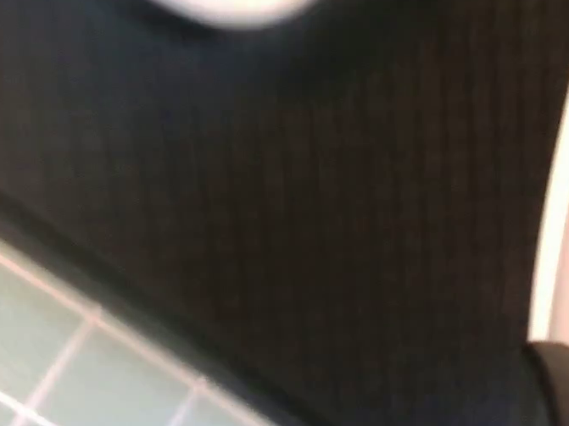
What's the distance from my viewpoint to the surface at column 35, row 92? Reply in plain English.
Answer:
The depth of the surface at column 35, row 92 is 27.0 cm.
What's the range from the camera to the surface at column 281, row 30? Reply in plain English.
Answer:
The surface at column 281, row 30 lies at roughly 28.2 cm from the camera.
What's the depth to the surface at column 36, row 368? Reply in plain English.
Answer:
The range from the camera to the surface at column 36, row 368 is 29.0 cm.
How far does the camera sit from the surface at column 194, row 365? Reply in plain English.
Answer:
The surface at column 194, row 365 sits 29.8 cm from the camera.
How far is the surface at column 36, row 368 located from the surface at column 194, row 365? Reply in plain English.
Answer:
The actual distance between the surface at column 36, row 368 and the surface at column 194, row 365 is close to 5.8 cm.
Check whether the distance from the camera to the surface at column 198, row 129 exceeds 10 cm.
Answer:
yes
